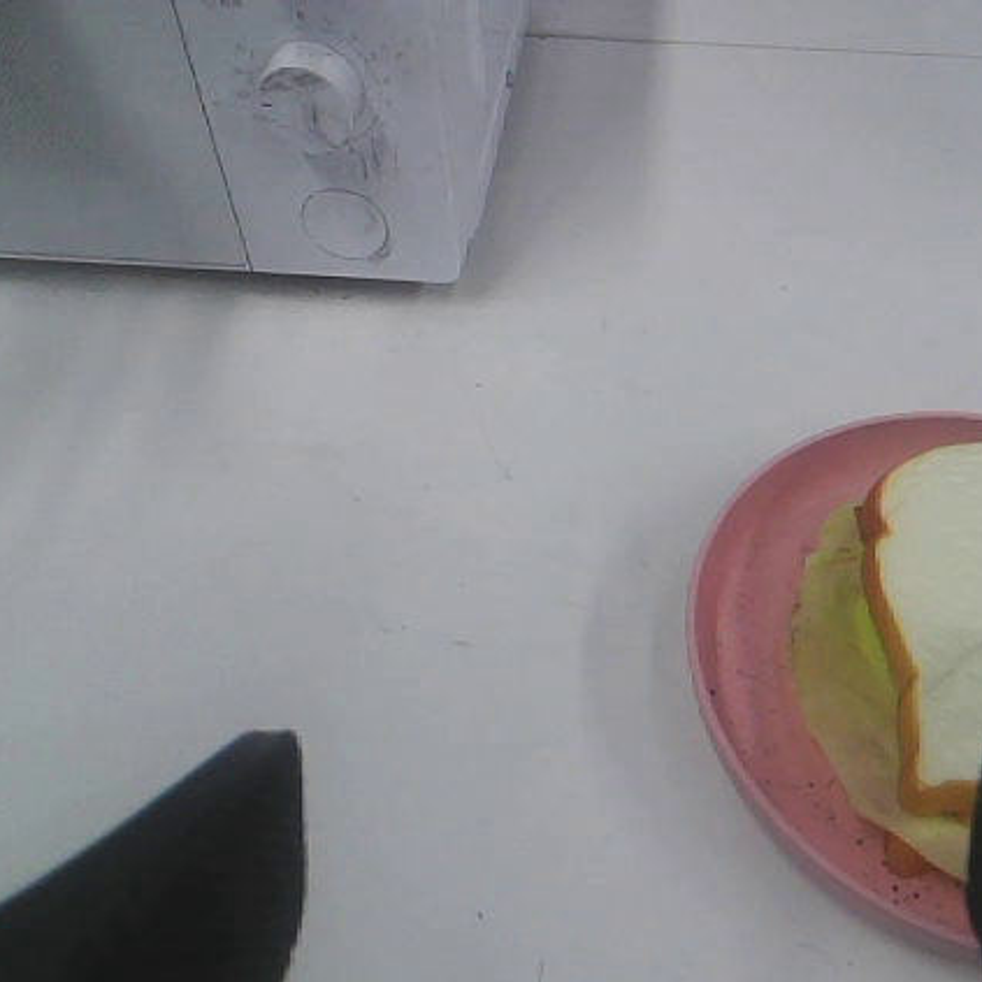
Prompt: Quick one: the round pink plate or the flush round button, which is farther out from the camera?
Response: The flush round button

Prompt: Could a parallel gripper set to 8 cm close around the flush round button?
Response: Yep

